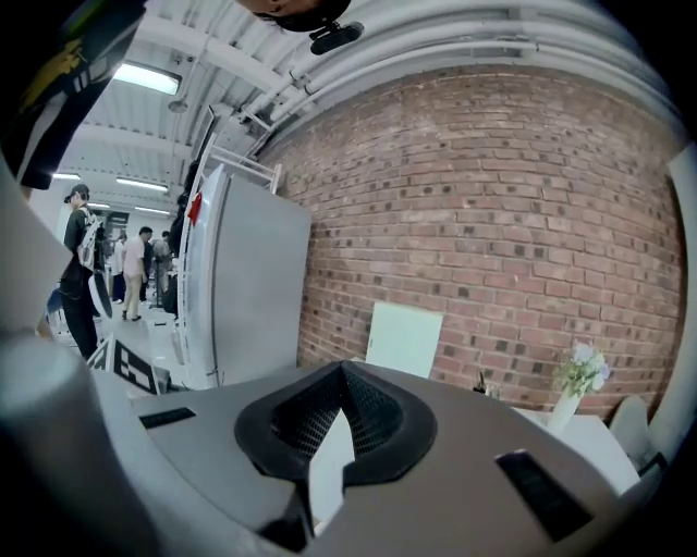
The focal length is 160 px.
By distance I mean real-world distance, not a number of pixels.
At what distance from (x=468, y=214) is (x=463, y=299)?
1.068 ft

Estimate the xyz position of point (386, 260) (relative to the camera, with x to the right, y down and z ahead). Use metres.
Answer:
(0.164, -0.077, 0.723)

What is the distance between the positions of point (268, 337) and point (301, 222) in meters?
0.627

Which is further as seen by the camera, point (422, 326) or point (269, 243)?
point (269, 243)

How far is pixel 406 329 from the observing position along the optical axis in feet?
1.764

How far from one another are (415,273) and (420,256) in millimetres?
74

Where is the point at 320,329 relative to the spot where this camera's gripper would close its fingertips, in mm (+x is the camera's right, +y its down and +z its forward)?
(-157, 244, 823)

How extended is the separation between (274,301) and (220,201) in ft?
1.668

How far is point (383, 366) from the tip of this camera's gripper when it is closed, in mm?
560

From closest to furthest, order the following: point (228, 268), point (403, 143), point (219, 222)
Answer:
point (219, 222), point (228, 268), point (403, 143)

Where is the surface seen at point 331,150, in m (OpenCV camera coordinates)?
(-0.114, -0.834, 0.927)

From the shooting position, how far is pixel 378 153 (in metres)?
0.744

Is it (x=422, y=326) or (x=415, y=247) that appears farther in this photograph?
(x=415, y=247)

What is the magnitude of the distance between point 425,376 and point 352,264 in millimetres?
578

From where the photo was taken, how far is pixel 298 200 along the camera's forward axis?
3.548ft

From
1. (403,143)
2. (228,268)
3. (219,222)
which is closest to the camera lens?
(219,222)

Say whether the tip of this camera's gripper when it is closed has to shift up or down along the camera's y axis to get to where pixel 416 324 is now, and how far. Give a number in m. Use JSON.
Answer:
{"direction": "down", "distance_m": 0.104}

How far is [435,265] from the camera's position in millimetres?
608

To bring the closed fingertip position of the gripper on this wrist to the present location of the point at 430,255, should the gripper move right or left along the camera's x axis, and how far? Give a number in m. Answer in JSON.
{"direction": "right", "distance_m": 0.331}

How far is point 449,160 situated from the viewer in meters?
0.559

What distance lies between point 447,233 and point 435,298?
0.855 feet

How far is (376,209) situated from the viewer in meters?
0.753

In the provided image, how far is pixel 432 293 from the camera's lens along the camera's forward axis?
0.610 m

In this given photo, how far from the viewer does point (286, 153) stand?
123.6cm

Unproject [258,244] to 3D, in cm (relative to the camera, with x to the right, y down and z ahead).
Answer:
(-39.5, -14.8, 66.6)

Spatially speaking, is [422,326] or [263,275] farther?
[263,275]

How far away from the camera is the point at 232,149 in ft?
4.642
